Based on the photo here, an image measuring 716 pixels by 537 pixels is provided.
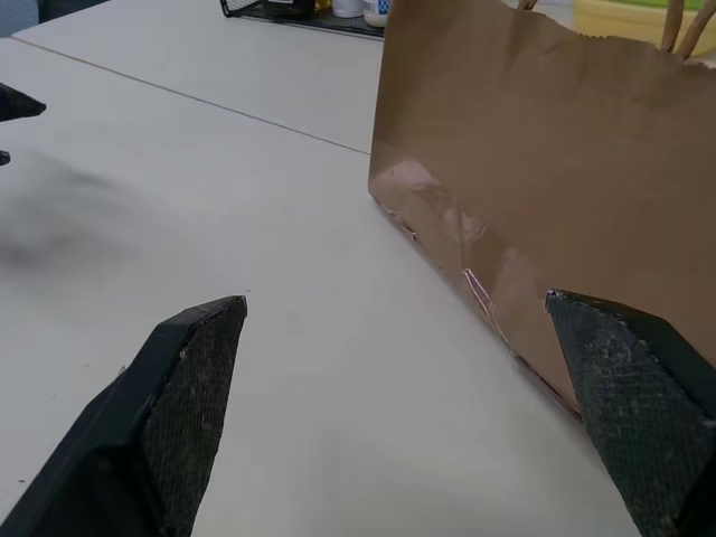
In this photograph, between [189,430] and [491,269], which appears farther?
[491,269]

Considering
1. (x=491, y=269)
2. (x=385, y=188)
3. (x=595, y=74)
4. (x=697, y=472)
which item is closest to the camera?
(x=697, y=472)

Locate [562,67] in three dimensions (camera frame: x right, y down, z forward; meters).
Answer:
(0.076, -0.072, 0.158)

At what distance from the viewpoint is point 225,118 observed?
41.5cm

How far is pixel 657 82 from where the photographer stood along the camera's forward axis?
0.422ft

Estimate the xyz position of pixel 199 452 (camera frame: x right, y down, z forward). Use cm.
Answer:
(-2.6, 3.1, 7.4)

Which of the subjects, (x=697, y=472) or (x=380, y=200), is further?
(x=380, y=200)

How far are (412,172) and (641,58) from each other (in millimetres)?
132

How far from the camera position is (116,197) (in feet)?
1.074

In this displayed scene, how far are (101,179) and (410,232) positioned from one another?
0.253 meters

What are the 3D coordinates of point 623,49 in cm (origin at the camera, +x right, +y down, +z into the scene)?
(8.5, -6.7, 13.5)

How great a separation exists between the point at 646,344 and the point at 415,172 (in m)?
0.192

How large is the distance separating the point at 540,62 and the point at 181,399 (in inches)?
6.72

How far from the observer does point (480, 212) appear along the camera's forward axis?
208mm

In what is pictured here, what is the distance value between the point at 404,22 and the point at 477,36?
0.152 feet

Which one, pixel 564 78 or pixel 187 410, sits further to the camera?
pixel 564 78

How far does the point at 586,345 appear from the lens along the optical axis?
85 mm

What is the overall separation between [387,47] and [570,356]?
198 mm

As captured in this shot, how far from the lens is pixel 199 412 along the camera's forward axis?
0.245 feet

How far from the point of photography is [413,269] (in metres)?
0.256

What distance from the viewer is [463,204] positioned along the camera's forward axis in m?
0.218

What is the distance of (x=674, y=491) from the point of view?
0.062m

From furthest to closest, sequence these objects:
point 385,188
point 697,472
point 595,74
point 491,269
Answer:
point 385,188 → point 491,269 → point 595,74 → point 697,472
